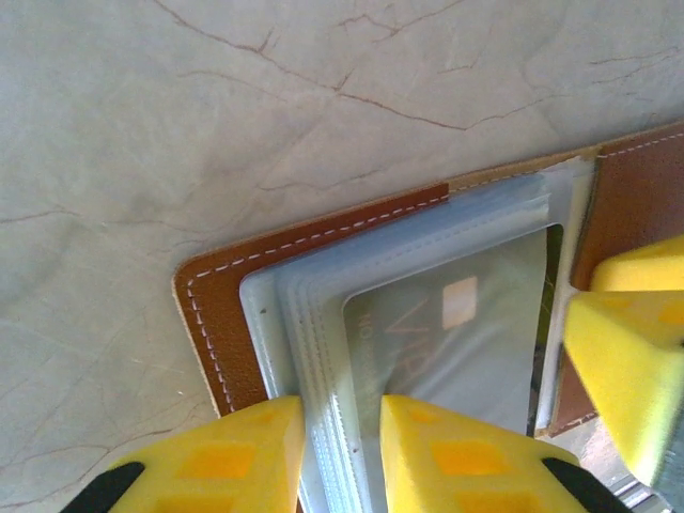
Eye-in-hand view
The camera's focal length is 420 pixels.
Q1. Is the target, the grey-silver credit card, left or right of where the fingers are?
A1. right

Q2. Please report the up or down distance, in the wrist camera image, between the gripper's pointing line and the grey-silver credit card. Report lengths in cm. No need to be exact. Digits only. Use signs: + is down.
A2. -2

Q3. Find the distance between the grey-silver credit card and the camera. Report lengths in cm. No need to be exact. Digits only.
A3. 9

